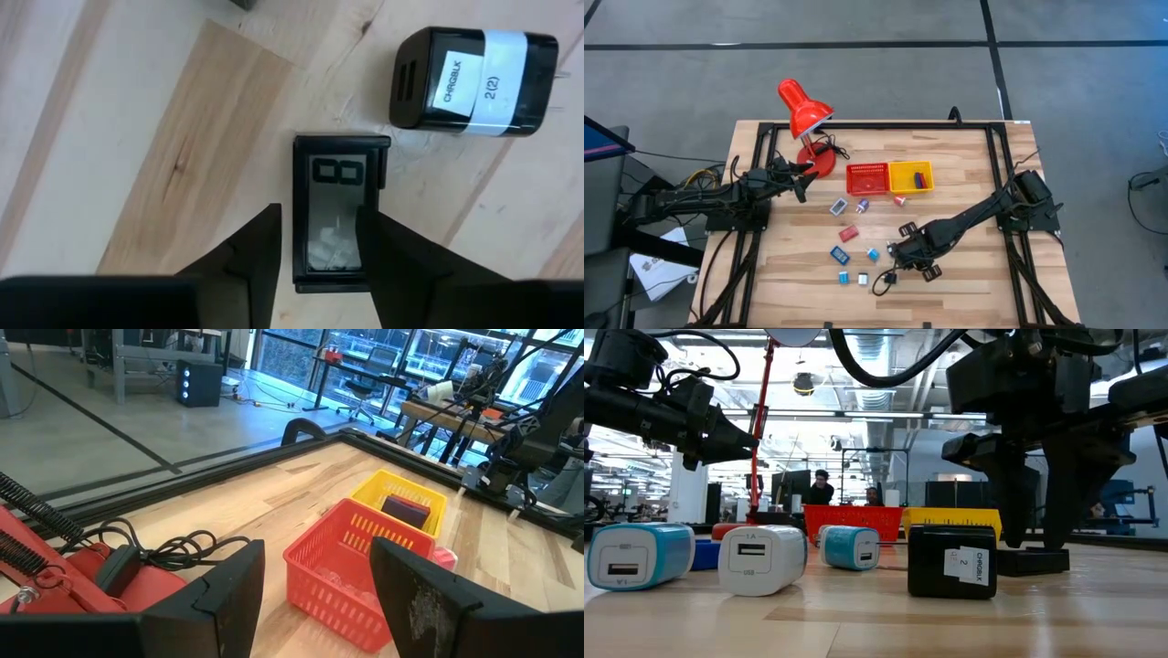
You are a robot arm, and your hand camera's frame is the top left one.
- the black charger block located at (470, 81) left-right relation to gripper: right
